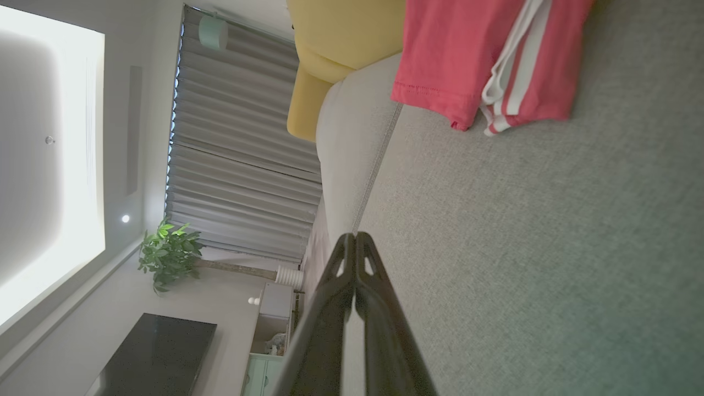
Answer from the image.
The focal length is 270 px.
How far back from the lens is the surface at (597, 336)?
It's roughly 0.10 meters from the lens.
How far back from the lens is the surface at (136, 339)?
It's roughly 2.38 meters from the lens.
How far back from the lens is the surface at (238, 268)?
It's roughly 3.50 meters from the lens.
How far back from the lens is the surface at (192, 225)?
It's roughly 3.90 meters from the lens.
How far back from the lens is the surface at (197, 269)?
It's roughly 3.54 meters from the lens.
